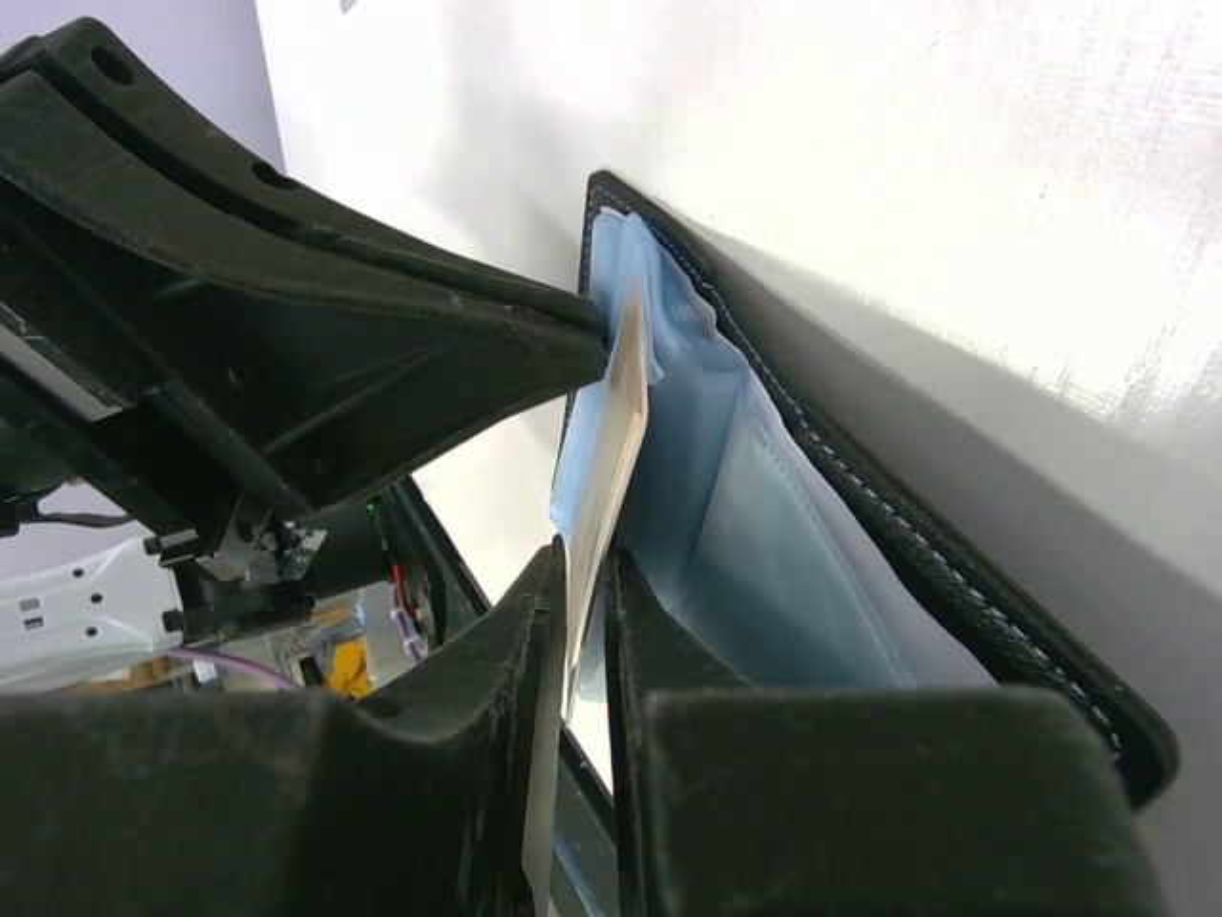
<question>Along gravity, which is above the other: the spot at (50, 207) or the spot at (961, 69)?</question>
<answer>It's the spot at (50, 207).</answer>
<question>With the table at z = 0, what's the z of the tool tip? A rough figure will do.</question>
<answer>The tips are 4 cm up.</answer>
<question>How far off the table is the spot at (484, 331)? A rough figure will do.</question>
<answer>Its height is 4 cm.</answer>
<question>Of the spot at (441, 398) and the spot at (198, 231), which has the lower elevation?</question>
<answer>It's the spot at (441, 398).</answer>
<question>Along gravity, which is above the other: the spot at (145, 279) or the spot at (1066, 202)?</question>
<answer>It's the spot at (145, 279).</answer>
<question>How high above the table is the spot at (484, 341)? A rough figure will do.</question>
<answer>It's 4 cm up.</answer>
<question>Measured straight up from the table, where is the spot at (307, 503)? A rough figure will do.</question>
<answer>Its height is 8 cm.</answer>
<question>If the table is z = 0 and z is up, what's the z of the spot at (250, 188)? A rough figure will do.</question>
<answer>Its height is 8 cm.</answer>
